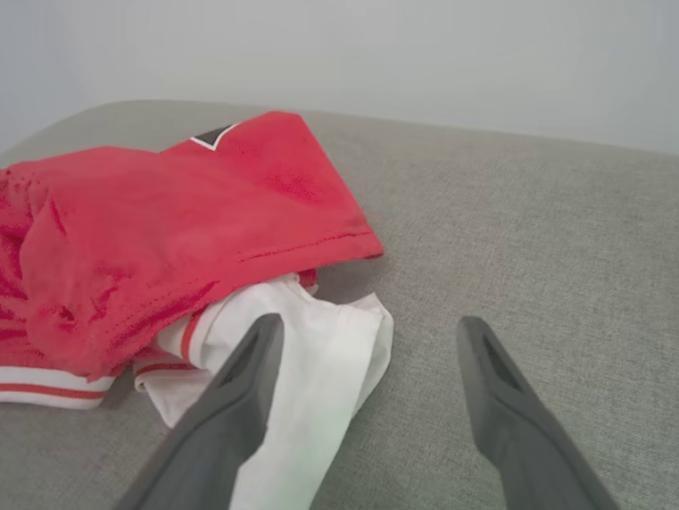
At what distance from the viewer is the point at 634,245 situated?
9.15 inches

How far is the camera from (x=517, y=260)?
0.237 meters

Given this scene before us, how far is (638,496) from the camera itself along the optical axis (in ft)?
0.492

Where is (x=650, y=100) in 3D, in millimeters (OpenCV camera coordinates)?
(316, -157, 426)

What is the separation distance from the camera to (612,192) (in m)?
0.272

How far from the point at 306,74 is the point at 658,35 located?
15.40 inches

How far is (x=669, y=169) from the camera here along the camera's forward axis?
0.962ft

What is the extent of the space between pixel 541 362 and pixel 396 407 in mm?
67

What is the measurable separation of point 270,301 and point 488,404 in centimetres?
9.9

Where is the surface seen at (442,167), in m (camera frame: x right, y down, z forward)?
(0.076, -0.064, 0.322)

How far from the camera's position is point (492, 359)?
9.1 cm

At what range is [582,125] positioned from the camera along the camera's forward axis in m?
0.472

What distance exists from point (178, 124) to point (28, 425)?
339 mm

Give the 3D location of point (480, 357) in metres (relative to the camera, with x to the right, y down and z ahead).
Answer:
(0.029, 0.021, 0.090)

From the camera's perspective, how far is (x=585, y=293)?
21.4 cm

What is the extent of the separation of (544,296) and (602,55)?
339 mm

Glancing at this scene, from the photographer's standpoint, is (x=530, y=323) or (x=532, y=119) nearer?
(x=530, y=323)

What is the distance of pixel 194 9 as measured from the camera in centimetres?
59.0

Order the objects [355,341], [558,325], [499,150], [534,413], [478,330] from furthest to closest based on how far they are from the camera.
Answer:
[499,150] → [558,325] → [355,341] → [478,330] → [534,413]

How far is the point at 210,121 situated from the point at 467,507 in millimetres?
430

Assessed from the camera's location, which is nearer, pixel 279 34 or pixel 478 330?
pixel 478 330

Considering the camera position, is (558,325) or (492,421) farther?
(558,325)

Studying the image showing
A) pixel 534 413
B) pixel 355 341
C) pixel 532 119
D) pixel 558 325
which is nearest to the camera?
pixel 534 413
